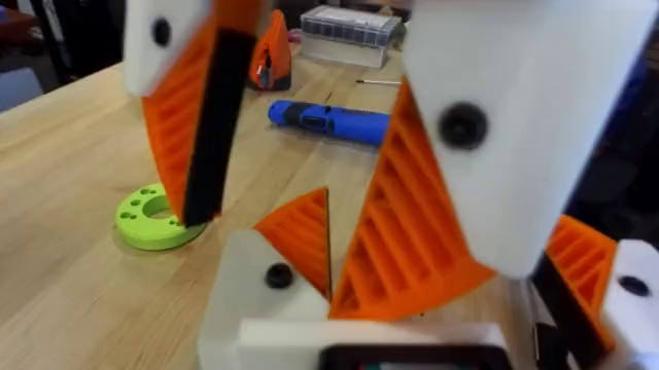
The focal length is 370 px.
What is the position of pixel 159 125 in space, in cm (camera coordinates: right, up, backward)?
(-7.8, 3.0, -17.6)

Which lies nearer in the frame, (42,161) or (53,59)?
(42,161)

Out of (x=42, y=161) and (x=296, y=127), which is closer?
(x=42, y=161)

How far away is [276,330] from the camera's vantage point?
0.397ft

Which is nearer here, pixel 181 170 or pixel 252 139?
pixel 181 170

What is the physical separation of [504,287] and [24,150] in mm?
589

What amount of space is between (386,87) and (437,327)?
0.694 m

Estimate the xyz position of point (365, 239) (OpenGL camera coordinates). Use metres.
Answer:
(0.013, -0.017, -0.125)

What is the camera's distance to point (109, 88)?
0.641 m

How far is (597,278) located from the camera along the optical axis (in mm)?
177

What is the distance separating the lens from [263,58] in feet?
2.080

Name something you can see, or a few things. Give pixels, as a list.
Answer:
- clear plastic box [345, 30]

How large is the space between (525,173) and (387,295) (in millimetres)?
62

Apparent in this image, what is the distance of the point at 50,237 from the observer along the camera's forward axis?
0.367 meters

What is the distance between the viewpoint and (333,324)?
126 millimetres

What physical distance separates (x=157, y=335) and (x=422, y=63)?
0.971ft

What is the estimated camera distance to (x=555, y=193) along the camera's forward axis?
8.3 centimetres

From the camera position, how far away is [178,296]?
0.326 metres
